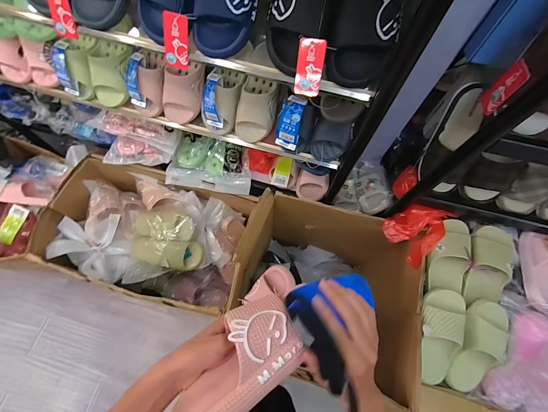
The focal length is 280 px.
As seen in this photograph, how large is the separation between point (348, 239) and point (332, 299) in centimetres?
76.3

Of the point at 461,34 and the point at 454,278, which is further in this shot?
the point at 454,278

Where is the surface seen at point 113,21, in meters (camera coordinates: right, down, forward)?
(-0.324, -0.372, 0.560)

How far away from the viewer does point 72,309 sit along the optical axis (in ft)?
5.02

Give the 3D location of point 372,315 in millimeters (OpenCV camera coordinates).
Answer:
(127, 142, 358)

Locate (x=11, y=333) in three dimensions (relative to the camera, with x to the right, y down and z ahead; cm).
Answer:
(-139.7, 67.8, 147.1)

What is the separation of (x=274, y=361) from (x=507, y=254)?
2.257 ft

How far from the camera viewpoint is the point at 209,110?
29.11 inches

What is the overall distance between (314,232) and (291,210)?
0.14 metres

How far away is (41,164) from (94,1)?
3.027ft

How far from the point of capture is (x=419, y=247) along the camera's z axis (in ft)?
2.54

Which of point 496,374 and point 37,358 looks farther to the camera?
point 37,358

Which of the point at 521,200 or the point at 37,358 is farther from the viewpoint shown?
the point at 37,358

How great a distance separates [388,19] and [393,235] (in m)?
0.53

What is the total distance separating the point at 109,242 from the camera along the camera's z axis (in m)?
1.01

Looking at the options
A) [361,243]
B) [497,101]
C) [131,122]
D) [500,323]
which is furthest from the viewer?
[361,243]

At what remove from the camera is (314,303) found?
0.32 m

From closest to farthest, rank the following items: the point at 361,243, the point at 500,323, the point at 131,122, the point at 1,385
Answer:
the point at 500,323, the point at 131,122, the point at 361,243, the point at 1,385

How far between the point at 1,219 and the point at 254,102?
3.572 feet

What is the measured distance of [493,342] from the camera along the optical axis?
66.2 cm

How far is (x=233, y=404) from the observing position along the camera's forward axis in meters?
0.32

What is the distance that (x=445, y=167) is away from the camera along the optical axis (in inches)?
23.69

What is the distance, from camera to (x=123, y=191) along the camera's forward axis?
1.20 m
